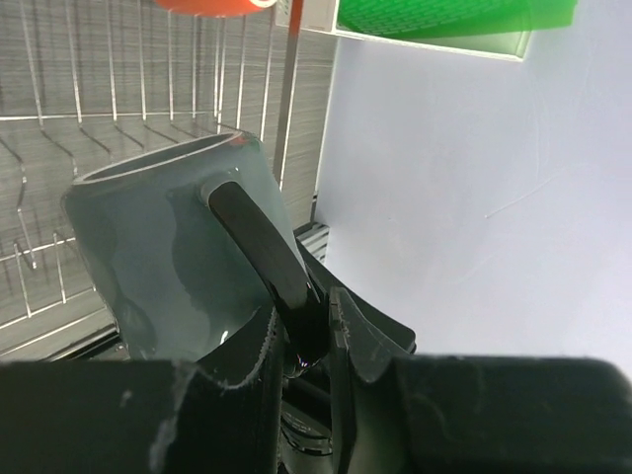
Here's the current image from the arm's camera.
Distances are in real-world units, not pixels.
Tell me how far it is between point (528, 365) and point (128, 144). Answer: I'd say 42.6 centimetres.
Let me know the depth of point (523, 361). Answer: The camera is 3.4 centimetres from point (523, 361).
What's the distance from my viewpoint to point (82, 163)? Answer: 35.7 centimetres from the camera.
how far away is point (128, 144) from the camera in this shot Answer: That's 38.9 centimetres.
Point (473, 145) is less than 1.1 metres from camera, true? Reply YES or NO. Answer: YES.
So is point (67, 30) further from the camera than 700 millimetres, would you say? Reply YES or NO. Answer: NO.
